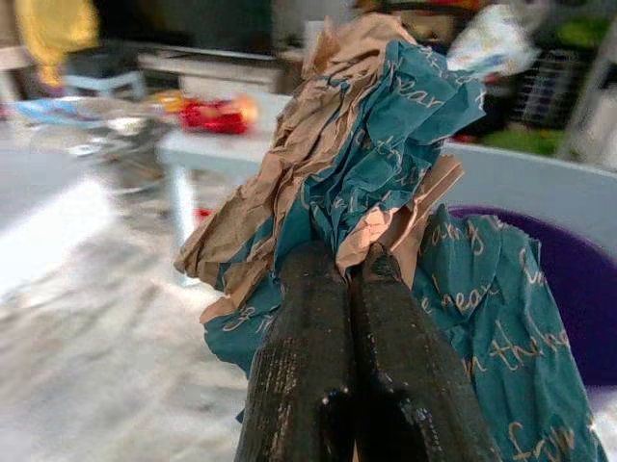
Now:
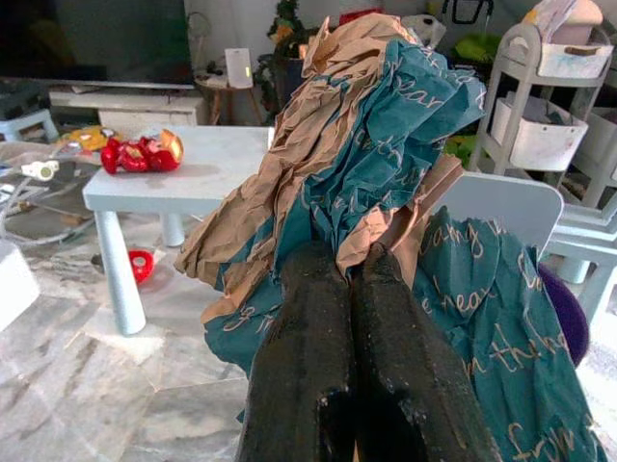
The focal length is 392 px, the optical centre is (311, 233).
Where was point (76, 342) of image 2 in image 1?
[141, 285]
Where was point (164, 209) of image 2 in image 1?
[230, 170]
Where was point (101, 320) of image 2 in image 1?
[163, 270]
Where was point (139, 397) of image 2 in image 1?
[188, 344]
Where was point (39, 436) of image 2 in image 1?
[101, 362]
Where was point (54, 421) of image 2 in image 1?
[114, 351]
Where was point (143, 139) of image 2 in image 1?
[218, 100]
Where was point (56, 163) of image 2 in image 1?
[139, 120]
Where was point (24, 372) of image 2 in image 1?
[95, 305]
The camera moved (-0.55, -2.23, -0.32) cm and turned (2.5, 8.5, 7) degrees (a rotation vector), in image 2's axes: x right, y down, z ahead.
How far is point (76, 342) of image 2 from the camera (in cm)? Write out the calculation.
Same point in image 1: (141, 285)
Lens distortion: small
Corrected for the turn = (141, 285) rotated by (-2.5, -8.5, -7) degrees = (75, 333)
Parallax in y = 333 - 342 = -9 px, too small to triangulate
Depth ≈ 107.9 cm
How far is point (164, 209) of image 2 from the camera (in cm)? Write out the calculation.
Same point in image 1: (230, 170)
Lens distortion: small
Corrected for the turn = (230, 170) rotated by (-2.5, -8.5, -7) degrees = (161, 199)
Parallax in y = 199 - 209 = -10 px
Pixels from centre = 199 - 233 = -34 px
Depth = (focal length * move down - pixels from centre * move ahead) / parallax = (392 * (-2.23) - (-34) * (-0.32)) / (-10) = (-874.16 - 10.88) / (-10) = -885.04 / (-10) = 88.5 cm
